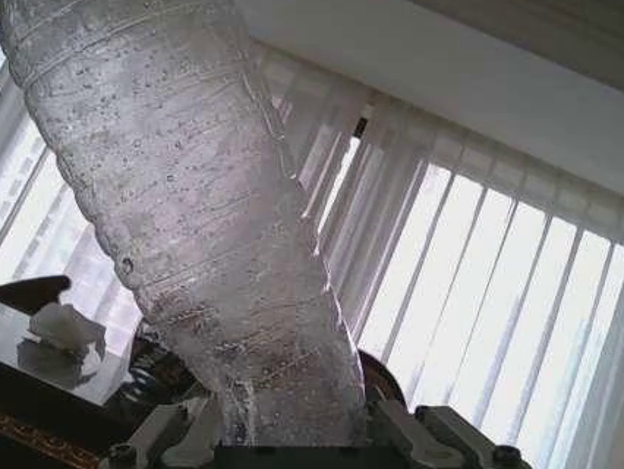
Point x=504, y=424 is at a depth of 2666 millimeters.
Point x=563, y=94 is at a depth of 2224 millimeters.
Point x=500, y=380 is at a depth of 2711 millimeters.
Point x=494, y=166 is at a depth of 2960 millimeters.
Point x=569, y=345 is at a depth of 2803 millimeters.
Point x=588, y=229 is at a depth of 2957 millimeters.
